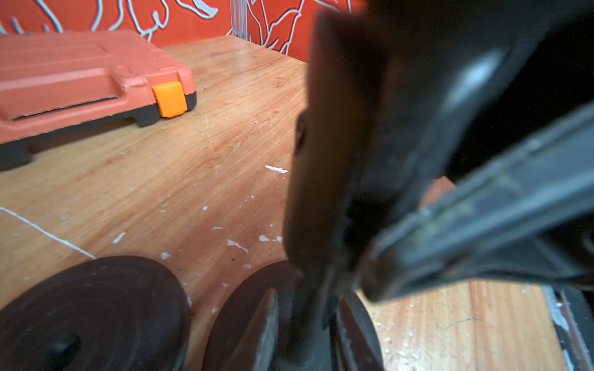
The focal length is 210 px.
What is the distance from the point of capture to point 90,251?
0.165m

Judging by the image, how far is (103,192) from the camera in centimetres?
20.2

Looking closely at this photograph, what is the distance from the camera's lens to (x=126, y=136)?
0.850ft

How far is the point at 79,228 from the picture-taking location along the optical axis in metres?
0.175

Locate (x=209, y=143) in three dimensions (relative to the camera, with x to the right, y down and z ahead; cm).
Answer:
(-12.0, -4.5, 27.5)

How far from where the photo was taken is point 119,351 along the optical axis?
115 mm

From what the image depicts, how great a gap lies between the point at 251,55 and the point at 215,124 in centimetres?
31.0

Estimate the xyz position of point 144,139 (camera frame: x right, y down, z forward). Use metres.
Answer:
(-0.196, -0.047, 0.261)

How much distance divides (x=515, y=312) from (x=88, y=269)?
33.9 centimetres

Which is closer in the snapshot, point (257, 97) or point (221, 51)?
point (257, 97)

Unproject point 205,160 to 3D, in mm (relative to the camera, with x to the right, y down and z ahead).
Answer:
(-115, -22, 253)

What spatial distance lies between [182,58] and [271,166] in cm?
36.4

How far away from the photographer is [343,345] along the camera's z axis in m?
0.065

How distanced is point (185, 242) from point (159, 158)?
11.7 cm

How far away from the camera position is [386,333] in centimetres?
15.8

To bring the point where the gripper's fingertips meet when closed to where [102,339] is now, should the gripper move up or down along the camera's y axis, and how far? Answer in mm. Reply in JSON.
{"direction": "down", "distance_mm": 33}

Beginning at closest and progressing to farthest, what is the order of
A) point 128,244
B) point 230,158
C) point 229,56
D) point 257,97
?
1. point 128,244
2. point 230,158
3. point 257,97
4. point 229,56

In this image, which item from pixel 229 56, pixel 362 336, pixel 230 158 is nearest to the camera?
pixel 362 336

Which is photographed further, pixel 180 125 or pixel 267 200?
pixel 180 125

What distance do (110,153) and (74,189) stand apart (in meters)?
0.052

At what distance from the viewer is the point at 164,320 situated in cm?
12.9

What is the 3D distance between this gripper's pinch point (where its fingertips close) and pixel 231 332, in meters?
0.081

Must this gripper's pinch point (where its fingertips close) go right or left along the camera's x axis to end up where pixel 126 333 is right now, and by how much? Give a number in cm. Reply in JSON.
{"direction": "left", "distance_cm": 10.1}

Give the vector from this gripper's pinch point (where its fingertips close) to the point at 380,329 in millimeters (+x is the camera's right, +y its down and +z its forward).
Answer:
(61, 57, 64)

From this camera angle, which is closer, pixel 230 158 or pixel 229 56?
pixel 230 158

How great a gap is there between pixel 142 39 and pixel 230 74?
146mm

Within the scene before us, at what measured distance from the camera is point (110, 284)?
13.5cm
